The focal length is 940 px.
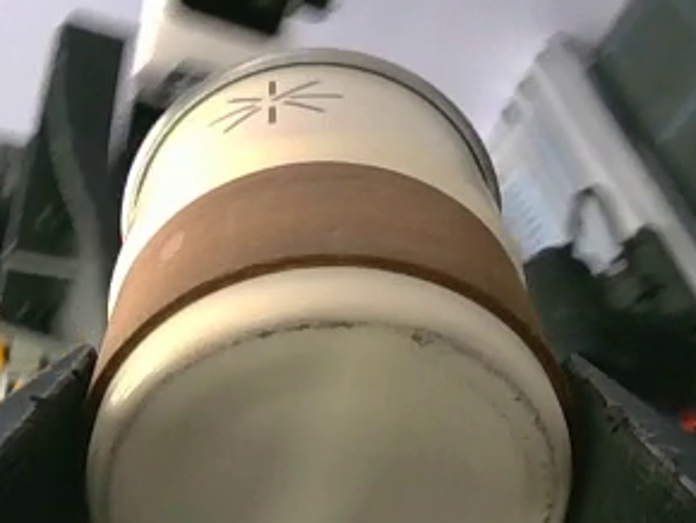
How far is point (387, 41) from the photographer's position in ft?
2.470

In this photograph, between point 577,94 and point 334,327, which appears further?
point 577,94

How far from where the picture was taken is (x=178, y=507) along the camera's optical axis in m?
0.120

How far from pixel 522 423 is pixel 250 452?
0.034 metres

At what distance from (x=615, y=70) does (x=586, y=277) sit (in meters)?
0.228

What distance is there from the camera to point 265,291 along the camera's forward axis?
0.364 ft

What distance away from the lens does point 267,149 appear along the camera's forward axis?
140mm

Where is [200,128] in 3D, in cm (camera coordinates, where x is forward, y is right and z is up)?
(15.8, -2.5, 2.2)

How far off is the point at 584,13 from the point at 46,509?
2.377ft

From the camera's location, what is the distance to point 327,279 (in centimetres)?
11.1

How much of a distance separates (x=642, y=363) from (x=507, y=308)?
17.36 inches

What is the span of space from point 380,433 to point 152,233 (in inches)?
1.84

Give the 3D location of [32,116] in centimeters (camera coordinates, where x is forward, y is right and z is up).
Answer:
(73.9, -24.9, 11.4)

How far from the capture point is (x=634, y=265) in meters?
0.636

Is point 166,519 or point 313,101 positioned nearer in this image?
point 166,519

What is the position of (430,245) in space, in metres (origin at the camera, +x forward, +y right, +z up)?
(0.119, 0.010, 0.002)

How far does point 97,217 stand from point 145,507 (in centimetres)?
14.7

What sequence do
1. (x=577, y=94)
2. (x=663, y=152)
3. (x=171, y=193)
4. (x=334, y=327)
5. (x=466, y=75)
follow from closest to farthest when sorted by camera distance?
1. (x=334, y=327)
2. (x=171, y=193)
3. (x=663, y=152)
4. (x=577, y=94)
5. (x=466, y=75)

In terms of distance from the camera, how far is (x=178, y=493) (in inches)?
4.68

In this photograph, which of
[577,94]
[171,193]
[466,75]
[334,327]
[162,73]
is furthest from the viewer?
[466,75]

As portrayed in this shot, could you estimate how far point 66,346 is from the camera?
262 mm

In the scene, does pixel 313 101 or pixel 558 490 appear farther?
pixel 313 101

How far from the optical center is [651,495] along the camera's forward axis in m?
0.100
